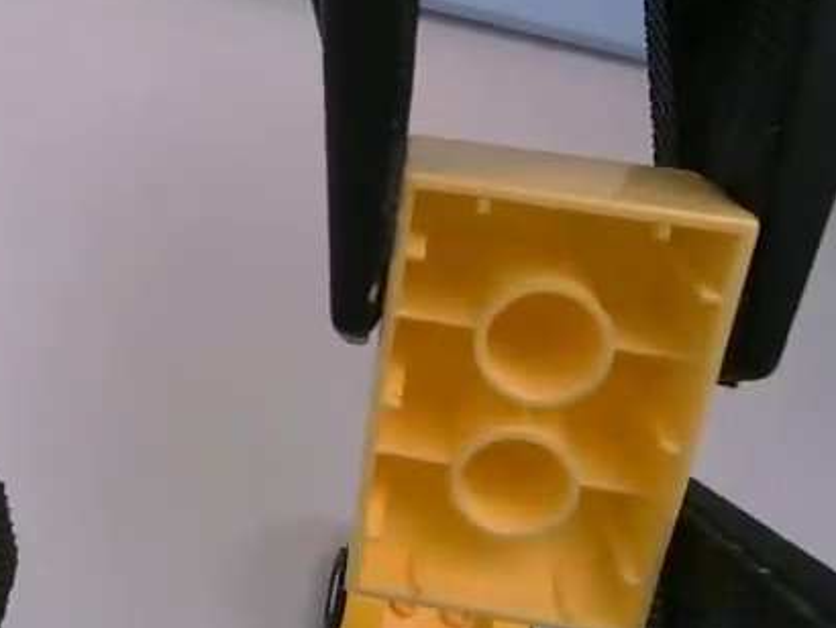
From the wrist cam's point of view, where is the block at pixel (x=563, y=296) relative to the gripper's aim, horizontally and vertically?
right 2.4 cm, up 3.2 cm

